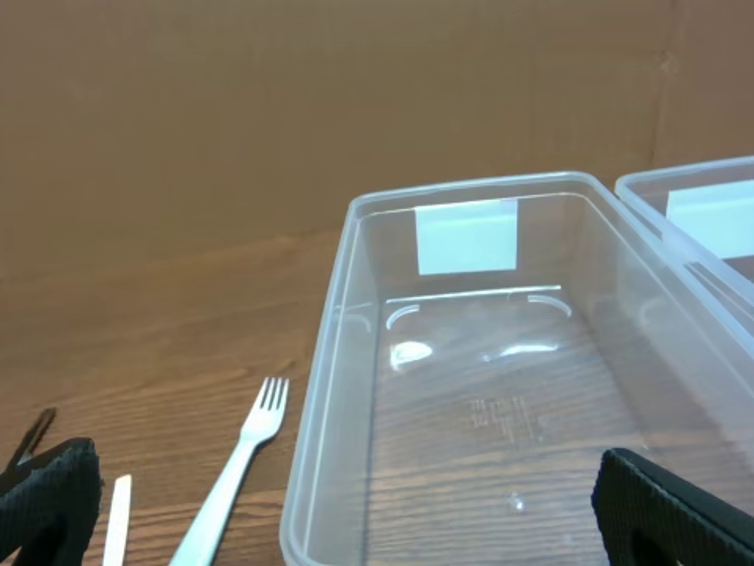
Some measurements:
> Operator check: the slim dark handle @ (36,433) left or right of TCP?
Left.
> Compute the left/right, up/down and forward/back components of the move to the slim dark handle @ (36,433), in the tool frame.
Left 9.1 in, down 7.5 in, forward 8.5 in.
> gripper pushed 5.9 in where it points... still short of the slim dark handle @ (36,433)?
Yes.
